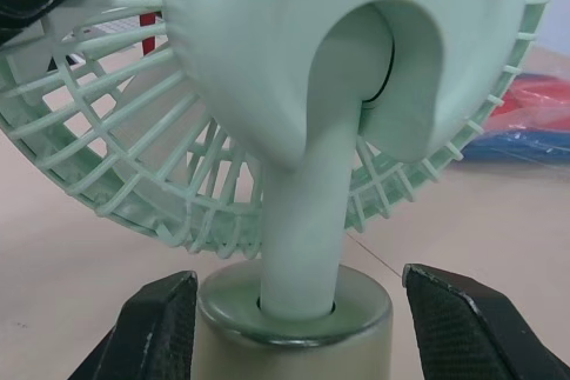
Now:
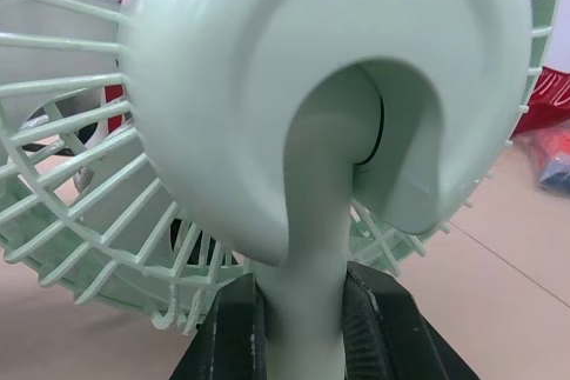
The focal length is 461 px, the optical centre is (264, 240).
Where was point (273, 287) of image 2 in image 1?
moved
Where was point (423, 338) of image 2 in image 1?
on the gripper
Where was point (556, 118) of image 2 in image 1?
hidden
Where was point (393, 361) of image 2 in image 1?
on the gripper
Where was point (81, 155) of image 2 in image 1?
moved
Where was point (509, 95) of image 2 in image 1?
moved
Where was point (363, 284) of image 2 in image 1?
on the gripper
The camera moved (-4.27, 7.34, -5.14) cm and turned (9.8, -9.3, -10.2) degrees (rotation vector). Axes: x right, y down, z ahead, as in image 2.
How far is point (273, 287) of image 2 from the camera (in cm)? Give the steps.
Same point in image 1: it moved, so can't triangulate
Depth by eye ~ 8.2 cm
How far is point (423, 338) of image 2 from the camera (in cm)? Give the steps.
Same point in image 1: it moves with the camera, so can't triangulate
Depth by eye ~ 6.7 cm
